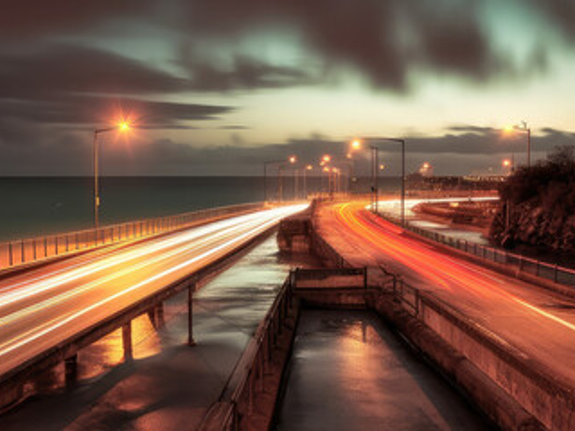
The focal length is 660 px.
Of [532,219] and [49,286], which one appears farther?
[532,219]

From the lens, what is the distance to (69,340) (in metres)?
12.0

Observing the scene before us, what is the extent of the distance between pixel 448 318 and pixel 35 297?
15.0m

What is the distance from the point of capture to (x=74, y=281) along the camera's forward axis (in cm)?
2824

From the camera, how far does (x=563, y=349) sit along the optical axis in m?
16.4

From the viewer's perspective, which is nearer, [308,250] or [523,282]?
[523,282]

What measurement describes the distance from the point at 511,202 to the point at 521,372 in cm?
5015

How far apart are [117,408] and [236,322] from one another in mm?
10491

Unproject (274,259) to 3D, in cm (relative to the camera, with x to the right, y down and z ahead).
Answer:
(-103, 329, 4924)

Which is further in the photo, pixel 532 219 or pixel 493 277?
pixel 532 219

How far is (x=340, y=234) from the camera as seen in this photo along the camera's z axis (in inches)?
2136

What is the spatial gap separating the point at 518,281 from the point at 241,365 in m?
19.0

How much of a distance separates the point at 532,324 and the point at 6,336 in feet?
48.8

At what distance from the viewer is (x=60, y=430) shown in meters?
12.9

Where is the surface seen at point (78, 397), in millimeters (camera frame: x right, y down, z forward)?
(-4772, 4152, 14895)

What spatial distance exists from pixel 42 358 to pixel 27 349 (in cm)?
610

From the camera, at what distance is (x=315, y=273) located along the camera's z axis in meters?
27.2

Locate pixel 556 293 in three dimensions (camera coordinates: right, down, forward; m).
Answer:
(10.00, 2.91, 24.87)

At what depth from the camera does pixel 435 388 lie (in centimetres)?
1722

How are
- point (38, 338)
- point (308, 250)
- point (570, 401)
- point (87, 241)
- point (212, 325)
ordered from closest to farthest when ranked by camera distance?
point (570, 401)
point (38, 338)
point (212, 325)
point (87, 241)
point (308, 250)

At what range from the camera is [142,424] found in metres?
13.3

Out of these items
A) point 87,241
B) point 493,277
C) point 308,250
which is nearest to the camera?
point 493,277

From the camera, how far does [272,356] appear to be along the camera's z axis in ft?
50.7
